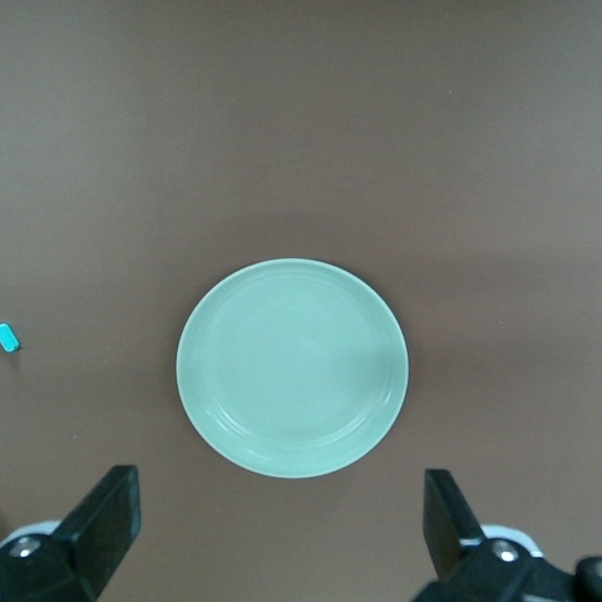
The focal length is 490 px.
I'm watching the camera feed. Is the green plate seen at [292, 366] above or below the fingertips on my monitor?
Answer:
above
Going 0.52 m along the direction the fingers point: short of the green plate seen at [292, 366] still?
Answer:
nope
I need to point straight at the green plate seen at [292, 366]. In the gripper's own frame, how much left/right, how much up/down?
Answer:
0.009 m to the left; 0.030 m down
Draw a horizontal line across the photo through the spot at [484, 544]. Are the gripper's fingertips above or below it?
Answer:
above
